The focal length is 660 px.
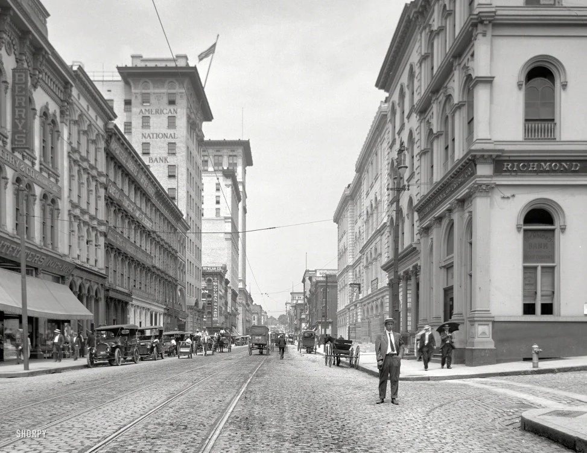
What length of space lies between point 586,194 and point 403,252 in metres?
16.7

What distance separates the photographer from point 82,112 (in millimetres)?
42719

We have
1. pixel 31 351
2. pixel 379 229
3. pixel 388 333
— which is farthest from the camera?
pixel 379 229

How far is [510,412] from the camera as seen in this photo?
12.1 metres

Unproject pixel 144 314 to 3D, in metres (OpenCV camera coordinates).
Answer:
(-13.85, 8.21, 61.56)

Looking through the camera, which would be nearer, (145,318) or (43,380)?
(43,380)

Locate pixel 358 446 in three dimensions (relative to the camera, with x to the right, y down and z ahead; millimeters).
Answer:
(842, 2835, 8562)

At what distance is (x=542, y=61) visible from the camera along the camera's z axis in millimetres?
25328

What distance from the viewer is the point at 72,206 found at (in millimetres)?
40438

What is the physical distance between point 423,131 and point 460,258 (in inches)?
393

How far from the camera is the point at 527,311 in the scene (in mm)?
25000

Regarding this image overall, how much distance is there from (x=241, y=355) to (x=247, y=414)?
113ft

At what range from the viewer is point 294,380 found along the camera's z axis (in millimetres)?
19812

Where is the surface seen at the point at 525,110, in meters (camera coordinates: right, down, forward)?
(8.90, -4.43, 25.38)

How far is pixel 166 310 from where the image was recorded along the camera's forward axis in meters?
72.1

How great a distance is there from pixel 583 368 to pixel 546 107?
10161 mm

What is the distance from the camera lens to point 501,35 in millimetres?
25359

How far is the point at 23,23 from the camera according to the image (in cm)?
3238

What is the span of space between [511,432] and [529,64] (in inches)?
736

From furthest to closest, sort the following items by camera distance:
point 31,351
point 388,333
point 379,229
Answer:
point 379,229 > point 31,351 > point 388,333

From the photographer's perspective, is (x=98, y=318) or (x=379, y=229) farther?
(x=379, y=229)

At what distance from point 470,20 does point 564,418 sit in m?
18.6

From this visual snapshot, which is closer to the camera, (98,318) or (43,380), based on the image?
(43,380)
